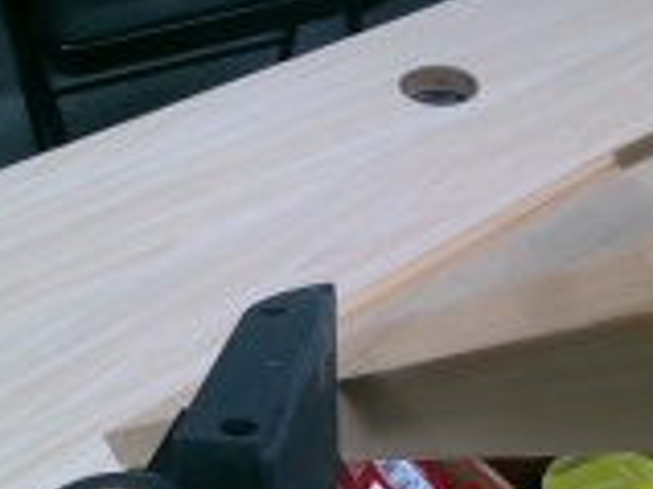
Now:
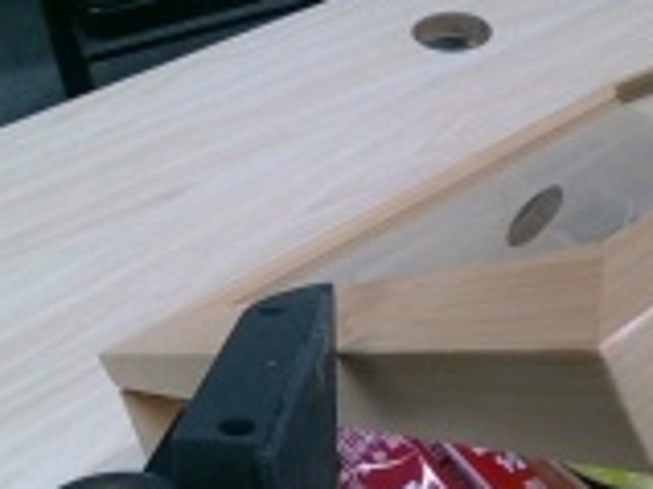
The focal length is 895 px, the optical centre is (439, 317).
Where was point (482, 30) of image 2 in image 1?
[469, 84]
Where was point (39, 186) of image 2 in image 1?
[22, 240]
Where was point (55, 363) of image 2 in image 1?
[43, 427]
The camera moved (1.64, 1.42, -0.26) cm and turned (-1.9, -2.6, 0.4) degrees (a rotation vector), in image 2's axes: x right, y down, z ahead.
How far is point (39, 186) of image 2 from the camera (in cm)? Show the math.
Match in image 1: (22, 240)
Lens distortion: small
Without the rotation = (22, 240) rotated by (1.9, 2.6, -0.4) degrees = (69, 215)
Parallax in x = 69 - 39 = 30 px
Pixels from centre = 69 - 439 = -370 px
Depth = (focal length * move right - pixels from centre * move ahead) / parallax = (895 * 1.64 - (-370) * (-0.26)) / 30 = (1467.8 - 96.2) / 30 = 1371.6 / 30 = 45.7 cm
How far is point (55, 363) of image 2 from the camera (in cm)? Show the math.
Match in image 1: (43, 427)
Lens distortion: small
Without the rotation = (43, 427) rotated by (1.9, 2.6, -0.4) degrees = (93, 398)
Parallax in x = 93 - 55 = 38 px
Pixels from centre = 93 - 439 = -346 px
Depth = (focal length * move right - pixels from centre * move ahead) / parallax = (895 * 1.64 - (-346) * (-0.26)) / 38 = (1467.8 - 89.96) / 38 = 1377.84 / 38 = 36.3 cm
